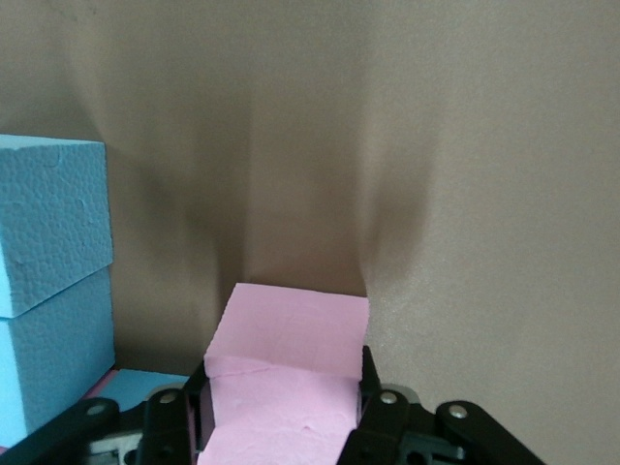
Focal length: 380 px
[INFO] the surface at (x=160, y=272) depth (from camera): 18.6 cm.
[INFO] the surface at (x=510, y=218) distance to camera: 16.3 cm.
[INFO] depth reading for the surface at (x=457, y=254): 16.9 cm.
